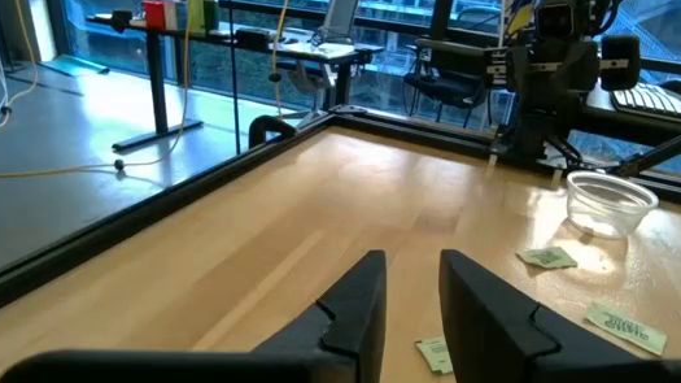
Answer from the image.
### Tell me by how much point column 18, row 243 is farther from the camera than point column 536, row 216.
[a] 556.1 cm
[b] 332.5 cm
[c] 118.9 cm
[d] 198.8 cm
[c]

### depth of point column 374, row 116
[a] 838.7 cm
[b] 177.9 cm
[c] 386.3 cm
[d] 81.9 cm
[d]

### how far is it point column 374, row 116 to point column 536, row 216
[a] 20.8 cm
[b] 38.5 cm
[b]

### How much farther away does point column 203, row 131 sit than point column 309, row 266?
[a] 265.8 cm
[b] 1064.9 cm
[c] 2131.6 cm
[d] 532.0 cm
[a]

### distance point column 18, row 243 and point column 527, row 313
[a] 335.5 cm
[b] 530.4 cm
[c] 134.2 cm
[d] 212.2 cm
[d]

